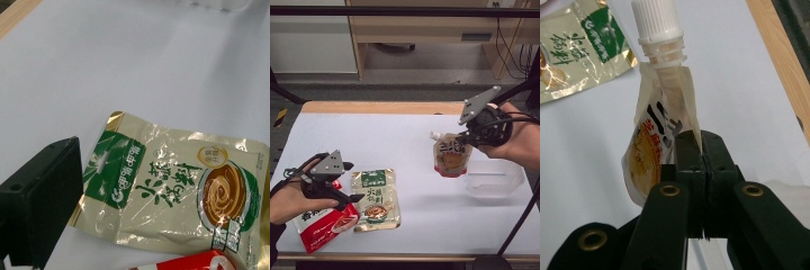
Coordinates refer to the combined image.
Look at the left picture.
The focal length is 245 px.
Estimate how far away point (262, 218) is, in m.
0.212
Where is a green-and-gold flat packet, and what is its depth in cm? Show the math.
Pixel: (179, 188)
Edges: (168, 252), (194, 132)
Span in pixels = sqrt((194 - 168)^2 + (252 - 132)^2) = 123 px
Real span ≈ 12.2 cm
Depth = focal length * real span / span in pixels = 245 * 12.2 / 123 = 24.3 cm
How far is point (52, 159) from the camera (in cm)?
7.7
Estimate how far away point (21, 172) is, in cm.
7.0
